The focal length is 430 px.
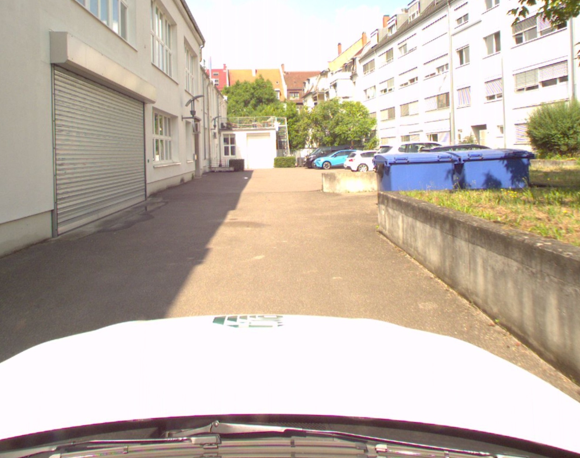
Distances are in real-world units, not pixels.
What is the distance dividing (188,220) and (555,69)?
7.35m

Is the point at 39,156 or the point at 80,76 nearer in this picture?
the point at 39,156

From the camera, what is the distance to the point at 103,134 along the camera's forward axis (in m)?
10.0

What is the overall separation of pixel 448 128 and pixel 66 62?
1296 inches

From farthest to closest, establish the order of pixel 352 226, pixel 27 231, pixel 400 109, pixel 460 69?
pixel 400 109
pixel 460 69
pixel 352 226
pixel 27 231

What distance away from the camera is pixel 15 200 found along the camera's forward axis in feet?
21.0

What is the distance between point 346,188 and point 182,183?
8.53 m

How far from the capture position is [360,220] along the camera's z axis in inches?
354

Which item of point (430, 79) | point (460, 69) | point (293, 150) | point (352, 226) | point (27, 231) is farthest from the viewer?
point (293, 150)

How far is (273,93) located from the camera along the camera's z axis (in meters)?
72.8

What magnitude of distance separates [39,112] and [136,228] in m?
2.92

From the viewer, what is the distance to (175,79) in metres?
19.3

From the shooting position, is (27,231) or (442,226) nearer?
(442,226)

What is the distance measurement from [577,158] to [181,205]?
9.29 metres

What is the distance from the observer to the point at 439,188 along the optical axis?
7948mm

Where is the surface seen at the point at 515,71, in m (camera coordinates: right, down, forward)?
(13.92, -9.71, 27.21)

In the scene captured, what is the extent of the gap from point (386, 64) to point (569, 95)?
25255mm

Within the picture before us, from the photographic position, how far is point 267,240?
7418 millimetres

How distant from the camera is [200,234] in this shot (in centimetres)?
803

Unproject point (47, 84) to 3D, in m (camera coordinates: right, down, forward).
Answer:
(-4.43, -2.56, 7.17)

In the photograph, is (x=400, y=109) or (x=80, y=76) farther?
(x=400, y=109)

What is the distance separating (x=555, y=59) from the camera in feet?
21.7

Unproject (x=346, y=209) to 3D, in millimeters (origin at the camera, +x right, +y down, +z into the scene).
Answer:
(1369, -506, 10950)
